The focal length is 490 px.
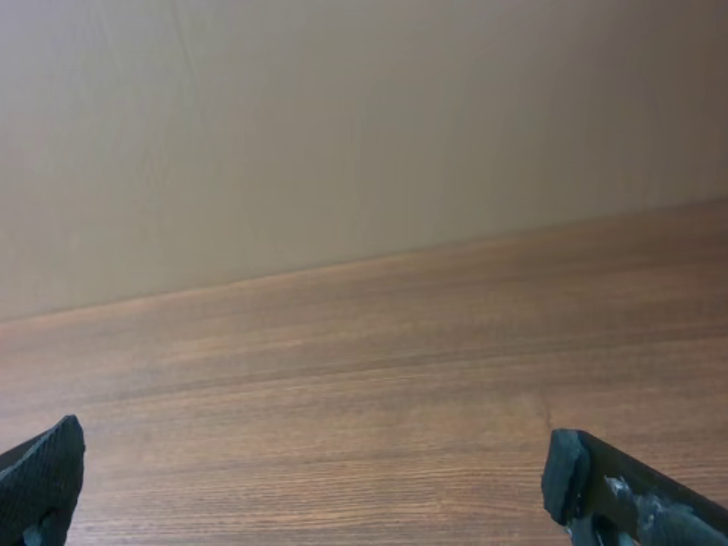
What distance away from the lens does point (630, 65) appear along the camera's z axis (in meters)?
0.530

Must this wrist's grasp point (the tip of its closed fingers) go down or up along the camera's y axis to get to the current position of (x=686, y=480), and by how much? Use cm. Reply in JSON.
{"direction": "down", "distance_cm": 7.9}

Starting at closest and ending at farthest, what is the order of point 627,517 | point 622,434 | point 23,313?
point 627,517
point 622,434
point 23,313

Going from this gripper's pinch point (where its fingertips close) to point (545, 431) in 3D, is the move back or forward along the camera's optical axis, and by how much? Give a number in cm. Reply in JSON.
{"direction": "forward", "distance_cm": 23.7}

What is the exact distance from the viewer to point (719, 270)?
46.0cm

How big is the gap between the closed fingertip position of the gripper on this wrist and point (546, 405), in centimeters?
29.6

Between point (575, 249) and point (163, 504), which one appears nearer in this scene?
point (163, 504)

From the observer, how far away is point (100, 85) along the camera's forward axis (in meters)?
0.550

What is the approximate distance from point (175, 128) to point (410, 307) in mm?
349

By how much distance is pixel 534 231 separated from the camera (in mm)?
608

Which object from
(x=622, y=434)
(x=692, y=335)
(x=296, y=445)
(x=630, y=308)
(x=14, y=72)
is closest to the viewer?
(x=622, y=434)

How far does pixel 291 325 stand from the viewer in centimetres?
52.0

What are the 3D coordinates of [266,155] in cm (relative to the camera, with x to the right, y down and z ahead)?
(-11.8, -14.1, 58.3)

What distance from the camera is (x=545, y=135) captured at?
0.564 metres

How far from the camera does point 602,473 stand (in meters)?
0.084

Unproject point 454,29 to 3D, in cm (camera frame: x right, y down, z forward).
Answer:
(9.3, -25.2, 51.7)

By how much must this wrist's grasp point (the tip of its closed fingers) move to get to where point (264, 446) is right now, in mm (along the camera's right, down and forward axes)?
(-66, 96, 270)

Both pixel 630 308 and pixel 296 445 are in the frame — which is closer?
pixel 296 445

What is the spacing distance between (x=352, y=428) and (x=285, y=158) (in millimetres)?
344

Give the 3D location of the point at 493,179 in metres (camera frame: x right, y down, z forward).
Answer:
(0.150, -0.109, 0.588)

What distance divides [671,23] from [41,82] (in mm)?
689

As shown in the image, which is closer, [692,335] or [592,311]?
[692,335]

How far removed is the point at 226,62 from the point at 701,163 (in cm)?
53.8

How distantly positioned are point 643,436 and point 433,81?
0.394m

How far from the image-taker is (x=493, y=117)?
0.557 metres

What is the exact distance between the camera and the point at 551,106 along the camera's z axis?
0.549 m

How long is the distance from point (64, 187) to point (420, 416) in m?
0.541
